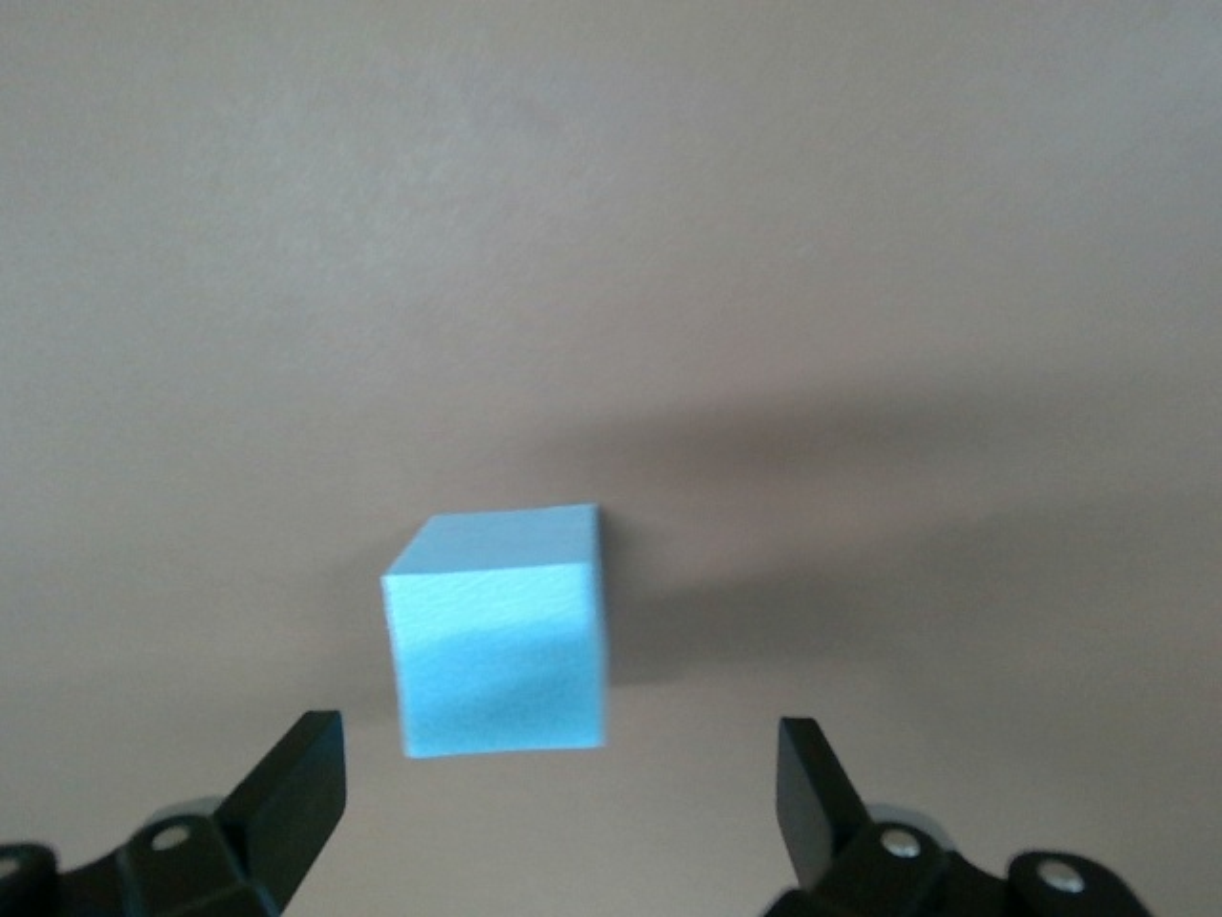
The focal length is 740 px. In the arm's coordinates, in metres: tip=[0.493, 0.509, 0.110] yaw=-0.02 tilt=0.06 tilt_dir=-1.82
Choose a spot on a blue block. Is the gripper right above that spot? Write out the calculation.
Blue block: pixel (493, 593)
Where the gripper would land: (577, 653)
Gap right in the image ≈ -0.022 m
Gap up in the image ≈ 0.018 m
Image right, in the arm's axes = (cos(yaw), sin(yaw)) = (cos(-0.02), sin(-0.02)) = (1.000, -0.020)
Image up, in the arm's axes = (-sin(yaw), cos(yaw)) = (0.020, 1.000)
Move = gap right * image right + gap up * image up = -0.022 * (1.000, -0.020) + 0.018 * (0.020, 1.000) = (-0.022, 0.018) m
Target = tip + move = (0.493, 0.509) + (-0.022, 0.018) = (0.471, 0.527) m
Length of the move = sqrt((-0.022)^2 + 0.018^2) = 0.028 m
Lined up (within 0.02 m)? 0.028 >= 0.02, so no
